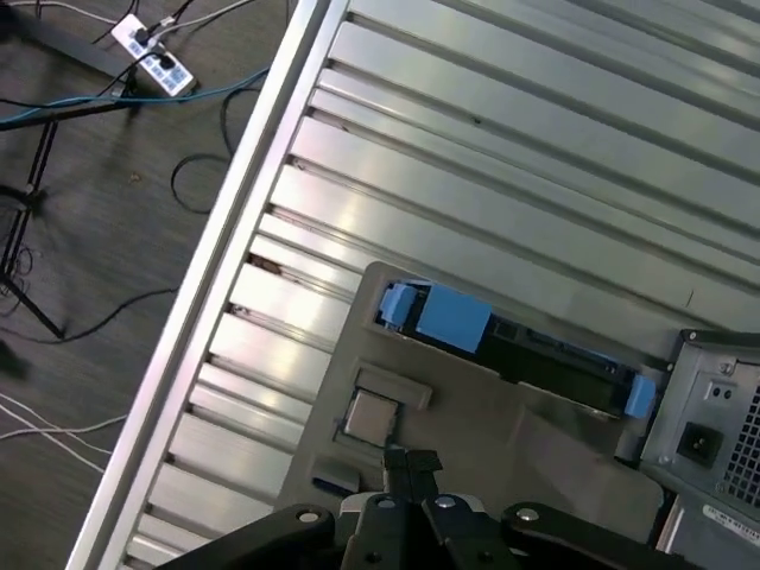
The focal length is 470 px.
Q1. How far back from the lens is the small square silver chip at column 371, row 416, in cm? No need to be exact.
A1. about 33 centimeters

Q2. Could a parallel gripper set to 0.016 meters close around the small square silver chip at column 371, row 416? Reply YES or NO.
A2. NO

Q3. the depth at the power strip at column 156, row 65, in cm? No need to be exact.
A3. about 118 centimeters

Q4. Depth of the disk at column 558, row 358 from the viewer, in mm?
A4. about 196 millimeters

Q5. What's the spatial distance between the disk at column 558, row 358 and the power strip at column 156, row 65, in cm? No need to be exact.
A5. about 132 centimeters

